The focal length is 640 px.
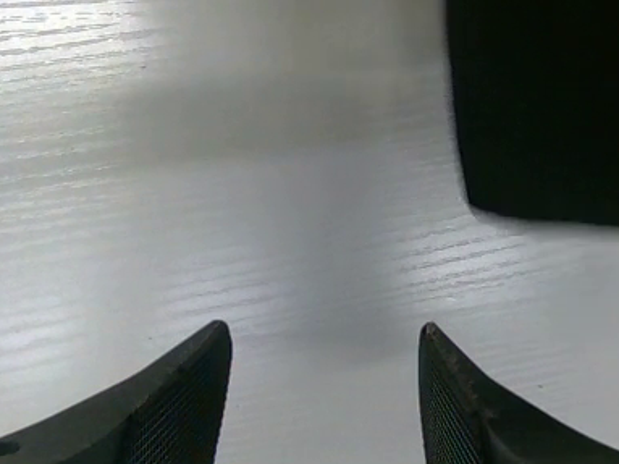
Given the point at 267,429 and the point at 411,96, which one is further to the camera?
the point at 267,429

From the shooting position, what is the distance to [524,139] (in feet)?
0.68

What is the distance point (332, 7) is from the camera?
0.20 metres

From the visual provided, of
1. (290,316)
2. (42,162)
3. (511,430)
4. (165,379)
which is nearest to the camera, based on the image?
(511,430)

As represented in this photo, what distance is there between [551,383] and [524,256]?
0.06m

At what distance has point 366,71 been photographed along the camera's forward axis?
0.668 ft

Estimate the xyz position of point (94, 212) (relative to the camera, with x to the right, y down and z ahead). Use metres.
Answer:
(-0.067, -0.006, 0.203)

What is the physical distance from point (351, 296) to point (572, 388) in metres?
0.11

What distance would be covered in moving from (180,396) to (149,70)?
0.12 metres

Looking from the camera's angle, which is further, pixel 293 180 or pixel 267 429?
pixel 267 429

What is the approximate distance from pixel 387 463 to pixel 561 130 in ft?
0.48

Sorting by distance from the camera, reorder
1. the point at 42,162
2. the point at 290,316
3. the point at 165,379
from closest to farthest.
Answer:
1. the point at 165,379
2. the point at 42,162
3. the point at 290,316

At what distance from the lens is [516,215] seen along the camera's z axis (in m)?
0.22

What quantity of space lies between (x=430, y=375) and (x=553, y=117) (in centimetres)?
12.2

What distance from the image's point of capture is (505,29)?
0.631 feet

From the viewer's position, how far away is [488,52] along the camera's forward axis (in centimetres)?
19.4

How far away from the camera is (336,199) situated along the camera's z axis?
8.49 inches

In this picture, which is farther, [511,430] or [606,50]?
[606,50]

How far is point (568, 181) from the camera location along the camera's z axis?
0.21 m

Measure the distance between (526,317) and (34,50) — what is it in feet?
0.63

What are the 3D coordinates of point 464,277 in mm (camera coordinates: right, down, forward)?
(58, 17, 234)

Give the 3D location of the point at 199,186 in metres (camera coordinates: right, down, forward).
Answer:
(-0.035, -0.014, 0.206)

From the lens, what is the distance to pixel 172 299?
0.712 feet
